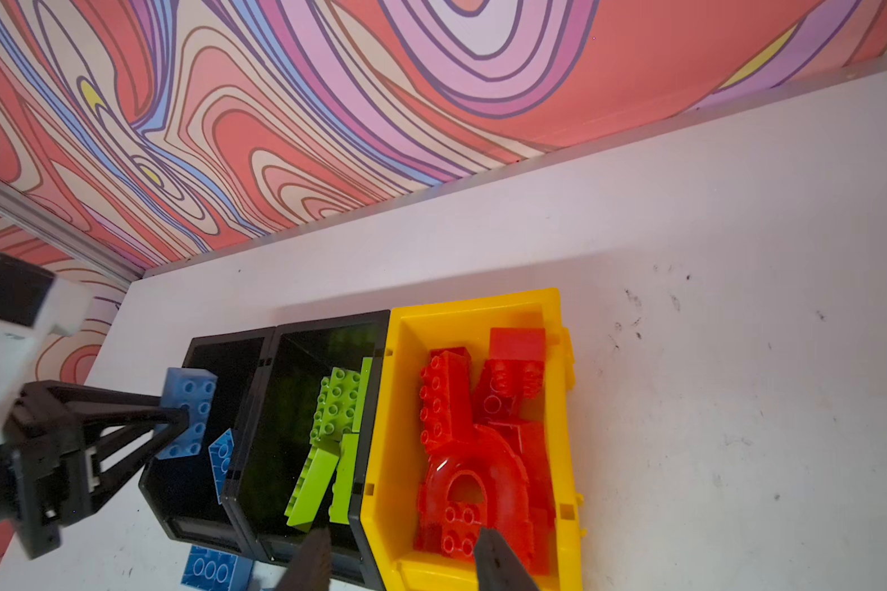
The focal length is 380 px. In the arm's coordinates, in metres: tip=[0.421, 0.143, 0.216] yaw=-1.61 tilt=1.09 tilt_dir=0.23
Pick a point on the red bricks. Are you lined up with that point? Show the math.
Red bricks: pixel (463, 444)
Spot straight below the gripper: (534, 570)
Gap right in the picture ≈ -0.024 m
Gap up in the picture ≈ 0.068 m
Picture right, in the arm's axes = (cos(yaw), sin(yaw)) = (cos(-1.61), sin(-1.61)) = (-0.039, -0.999)
Picture up, in the arm's axes = (-sin(yaw), cos(yaw)) = (0.999, -0.039)
Move = gap right × picture right + gap up × picture up = -0.024 × (-0.039, -0.999) + 0.068 × (0.999, -0.039) = (0.069, 0.021) m
New position = tip + move = (0.421, 0.143) + (0.069, 0.021) = (0.490, 0.164) m
Distance to move = √(0.069² + 0.021²) = 0.072 m
Lined up (within 0.02 m)? 0.072 ≥ 0.02, so no
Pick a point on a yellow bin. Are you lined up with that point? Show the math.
Yellow bin: pixel (463, 309)
Spot straight below the gripper: (534, 570)
Gap right in the picture ≈ -0.005 m
Gap up in the picture ≈ 0.145 m
Picture right, in the arm's axes = (cos(yaw), sin(yaw)) = (cos(-1.61), sin(-1.61)) = (-0.039, -0.999)
Picture up, in the arm's axes = (-sin(yaw), cos(yaw)) = (0.999, -0.039)
Move = gap right × picture right + gap up × picture up = -0.005 × (-0.039, -0.999) + 0.145 × (0.999, -0.039) = (0.145, -0.001) m
New position = tip + move = (0.421, 0.143) + (0.145, -0.001) = (0.566, 0.142) m
Distance to move = √(0.145² + (-0.001)²) = 0.145 m
Lined up (within 0.02 m)? 0.145 ≥ 0.02, so no
